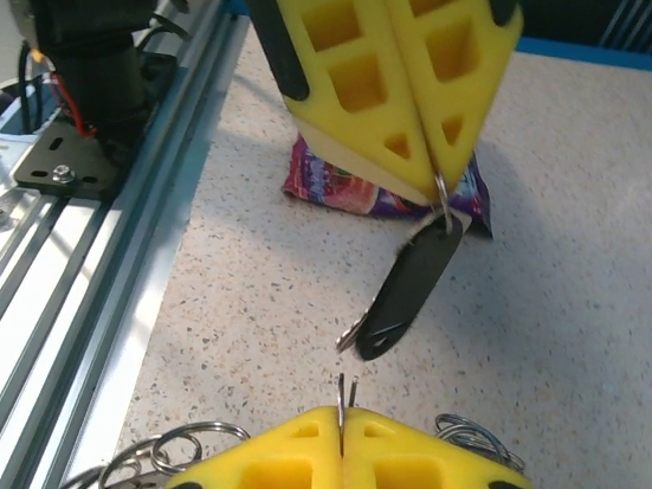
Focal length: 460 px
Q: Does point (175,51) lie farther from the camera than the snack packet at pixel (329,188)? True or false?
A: True
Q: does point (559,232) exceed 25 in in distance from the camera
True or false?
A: False
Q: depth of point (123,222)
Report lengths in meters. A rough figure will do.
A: 0.33
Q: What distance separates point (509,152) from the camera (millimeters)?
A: 439
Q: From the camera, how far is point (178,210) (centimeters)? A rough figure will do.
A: 35
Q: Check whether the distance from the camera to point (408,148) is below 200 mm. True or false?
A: True
